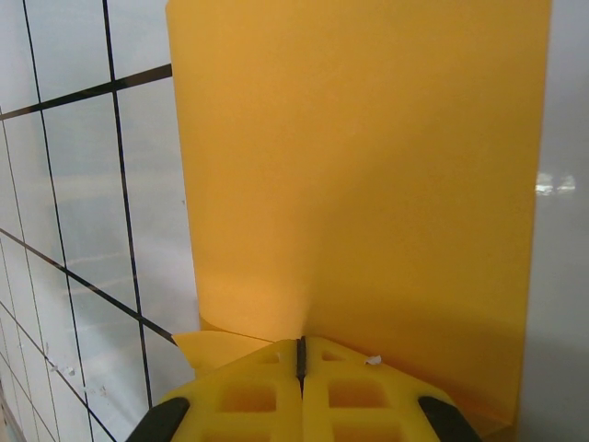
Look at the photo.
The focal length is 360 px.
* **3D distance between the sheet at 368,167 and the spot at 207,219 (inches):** 2.3
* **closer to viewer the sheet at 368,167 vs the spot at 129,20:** sheet at 368,167
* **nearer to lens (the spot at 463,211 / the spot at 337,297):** spot at 463,211
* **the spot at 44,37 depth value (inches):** 7.3
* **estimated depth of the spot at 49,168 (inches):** 8.5
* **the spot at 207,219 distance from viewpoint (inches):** 4.5
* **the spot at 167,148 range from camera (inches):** 4.9
